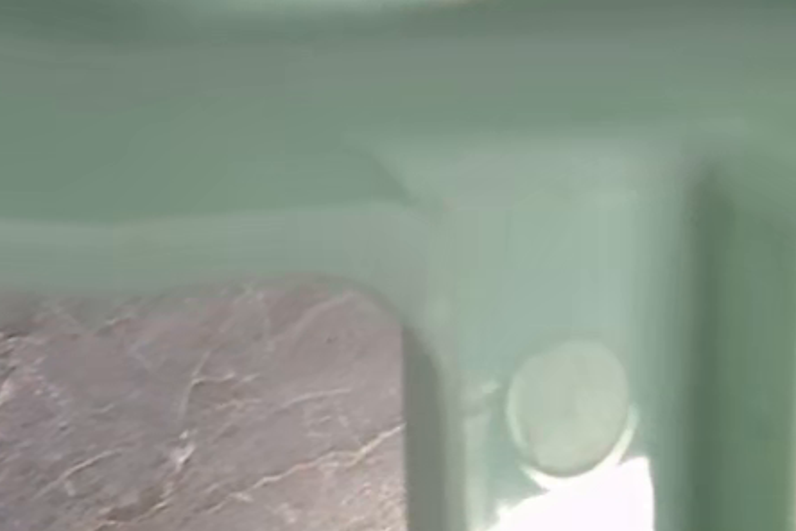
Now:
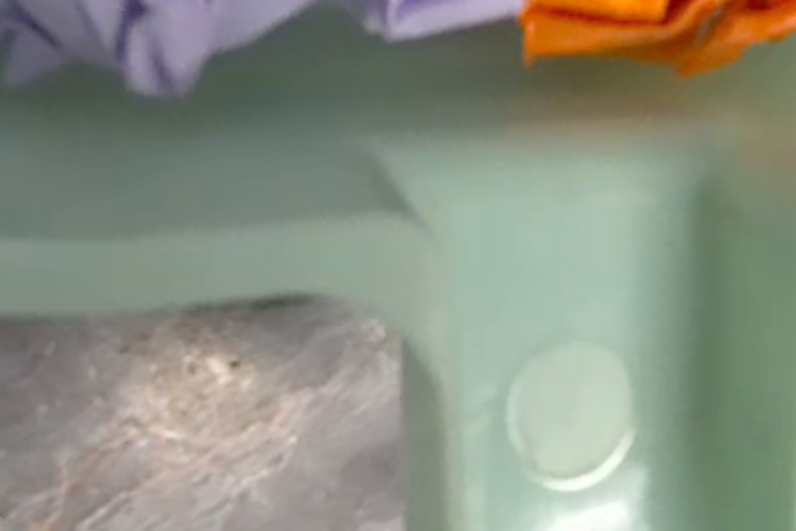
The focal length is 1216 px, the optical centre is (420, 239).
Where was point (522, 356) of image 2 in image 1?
moved
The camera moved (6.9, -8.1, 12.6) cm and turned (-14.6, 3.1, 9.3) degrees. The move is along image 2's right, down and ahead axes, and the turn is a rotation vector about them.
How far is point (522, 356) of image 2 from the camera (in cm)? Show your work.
Same point in image 1: it moved, so can't triangulate
Depth ≈ 8.7 cm
